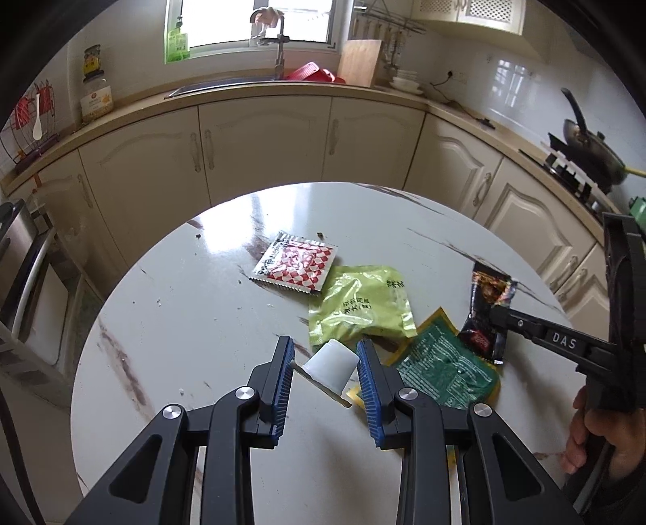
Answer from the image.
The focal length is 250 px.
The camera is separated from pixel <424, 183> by 40 inches.
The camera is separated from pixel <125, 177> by 21 inches.
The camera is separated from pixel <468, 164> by 31 inches.
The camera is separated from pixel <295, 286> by 8 inches.
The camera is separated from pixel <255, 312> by 8 inches.
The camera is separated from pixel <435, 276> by 9 inches.
